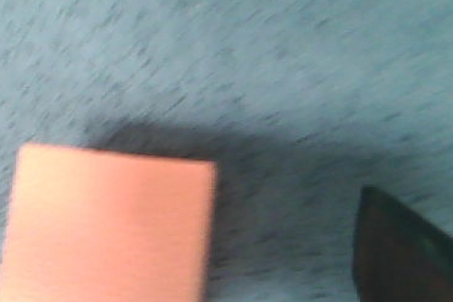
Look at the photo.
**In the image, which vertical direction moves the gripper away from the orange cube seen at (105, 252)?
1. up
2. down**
1. up

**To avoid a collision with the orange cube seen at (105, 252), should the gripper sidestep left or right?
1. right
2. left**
1. right

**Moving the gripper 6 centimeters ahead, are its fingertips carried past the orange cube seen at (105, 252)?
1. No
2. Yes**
2. Yes

